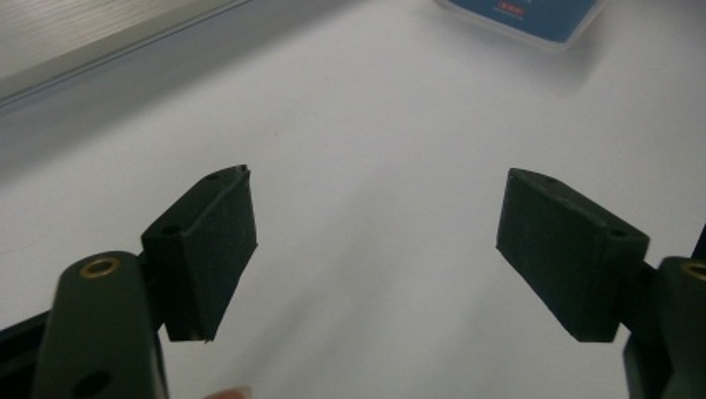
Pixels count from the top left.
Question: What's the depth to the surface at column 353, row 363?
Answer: 5.8 in

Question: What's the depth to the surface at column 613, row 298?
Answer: 3.0 in

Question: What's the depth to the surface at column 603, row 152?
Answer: 9.1 in

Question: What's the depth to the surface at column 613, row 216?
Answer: 3.0 in

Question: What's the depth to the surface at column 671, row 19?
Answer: 13.0 in

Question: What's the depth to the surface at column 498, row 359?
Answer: 6.1 in

